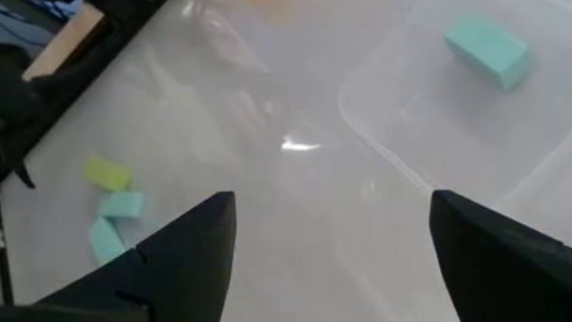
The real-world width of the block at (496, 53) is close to 0.033 m.
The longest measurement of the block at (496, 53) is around 0.067 m.
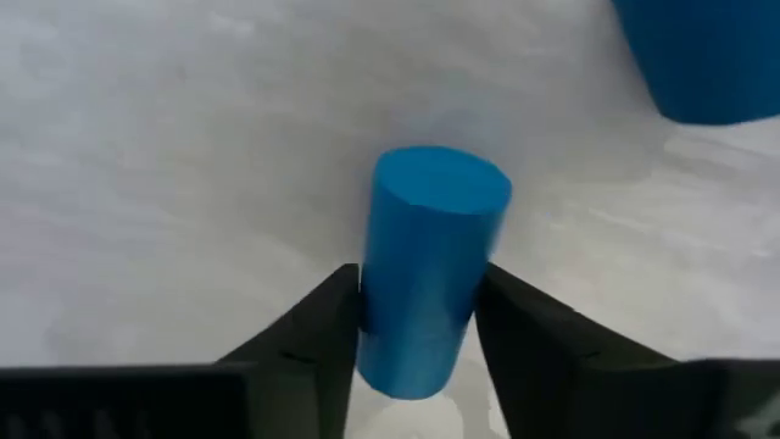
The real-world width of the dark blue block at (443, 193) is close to 0.026 m.
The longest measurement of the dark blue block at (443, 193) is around 0.064 m.
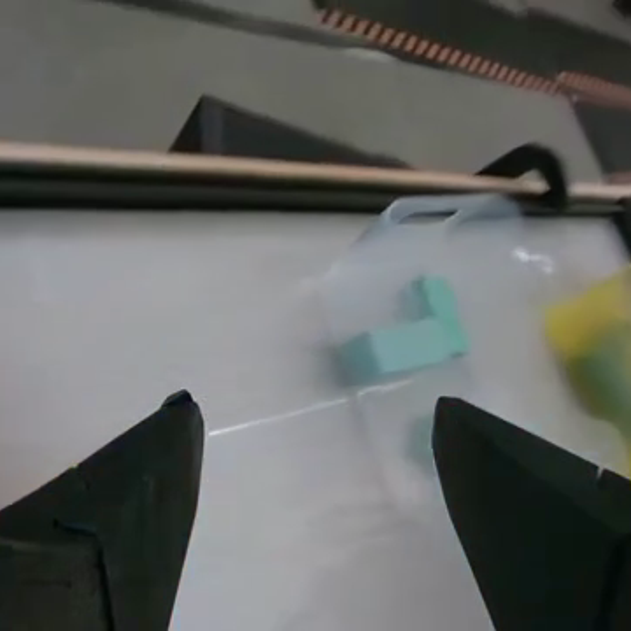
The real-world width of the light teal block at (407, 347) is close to 0.029 m.
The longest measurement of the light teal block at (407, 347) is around 0.073 m.
